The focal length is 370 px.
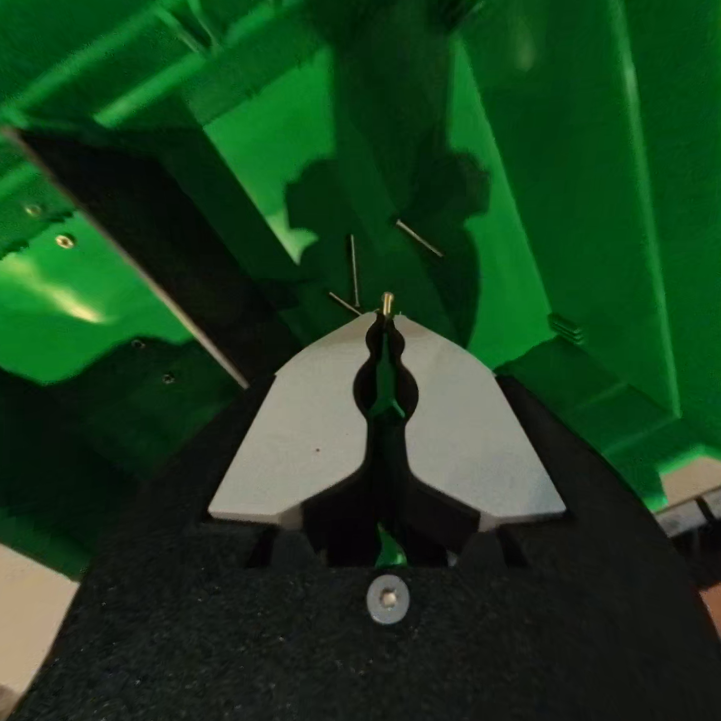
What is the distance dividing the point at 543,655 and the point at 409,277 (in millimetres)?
167

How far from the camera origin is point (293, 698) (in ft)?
0.140

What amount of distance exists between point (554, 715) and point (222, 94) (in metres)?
0.173

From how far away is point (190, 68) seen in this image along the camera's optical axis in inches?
3.96

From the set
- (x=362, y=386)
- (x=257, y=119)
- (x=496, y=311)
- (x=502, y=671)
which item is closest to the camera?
(x=502, y=671)

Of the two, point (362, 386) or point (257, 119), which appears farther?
point (257, 119)

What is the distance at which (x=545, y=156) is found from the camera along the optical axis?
13.6 cm

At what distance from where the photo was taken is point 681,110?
0.082 meters

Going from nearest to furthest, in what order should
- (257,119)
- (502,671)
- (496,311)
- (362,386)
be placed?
(502,671), (362,386), (257,119), (496,311)

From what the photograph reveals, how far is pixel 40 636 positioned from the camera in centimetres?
29.5

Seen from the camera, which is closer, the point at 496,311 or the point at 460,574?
the point at 460,574

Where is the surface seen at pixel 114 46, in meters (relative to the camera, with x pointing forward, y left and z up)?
(0.081, 0.052, 0.068)

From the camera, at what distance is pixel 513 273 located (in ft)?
0.636

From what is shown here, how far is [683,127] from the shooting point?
0.275 feet

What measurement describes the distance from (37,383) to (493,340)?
241 mm

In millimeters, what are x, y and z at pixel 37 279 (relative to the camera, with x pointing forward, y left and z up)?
(173, 141, 37)

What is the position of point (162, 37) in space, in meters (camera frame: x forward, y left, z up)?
(0.086, 0.045, 0.075)

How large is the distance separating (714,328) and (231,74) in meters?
0.176

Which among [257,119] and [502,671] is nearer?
[502,671]

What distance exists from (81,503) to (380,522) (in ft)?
0.497

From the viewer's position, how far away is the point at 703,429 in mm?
139

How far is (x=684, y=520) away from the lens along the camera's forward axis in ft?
1.379

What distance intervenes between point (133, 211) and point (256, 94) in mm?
75
